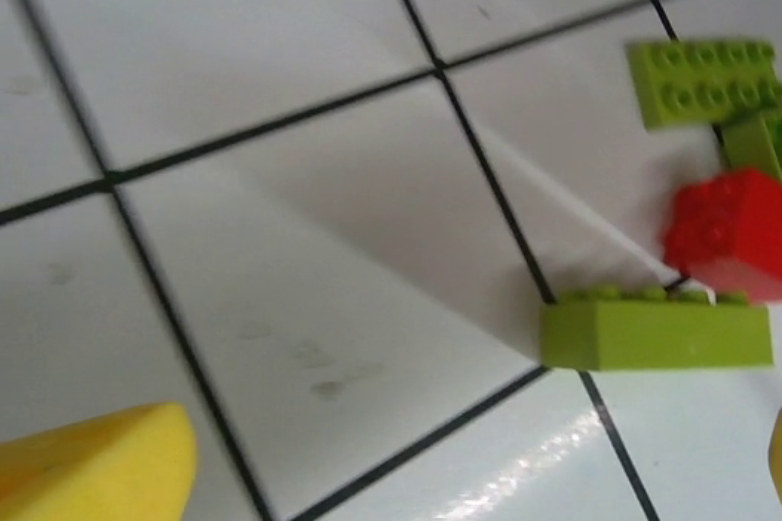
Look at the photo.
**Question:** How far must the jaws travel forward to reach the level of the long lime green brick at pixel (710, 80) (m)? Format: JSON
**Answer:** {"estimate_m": 0.151}

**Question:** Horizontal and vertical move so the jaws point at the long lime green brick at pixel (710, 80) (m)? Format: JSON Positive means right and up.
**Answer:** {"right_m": 0.087, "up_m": 0.021}

